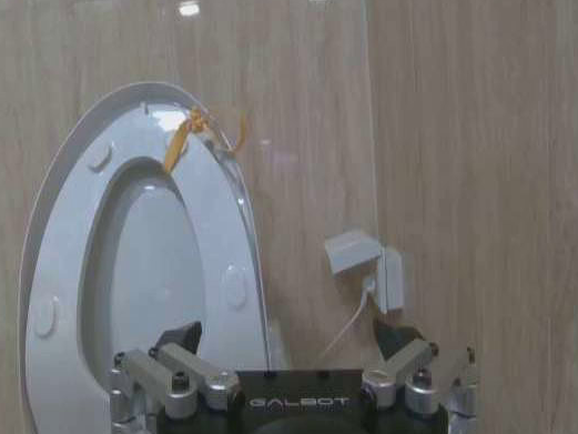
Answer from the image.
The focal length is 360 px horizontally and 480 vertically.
Is point 286,140 more distant from the camera than 370 mm? yes
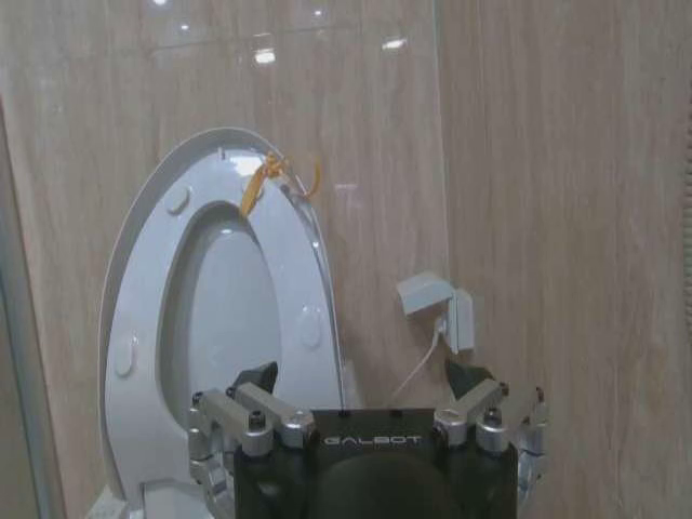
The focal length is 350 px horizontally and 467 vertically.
Is point 5,397 more distant from the camera than 400 mm? yes
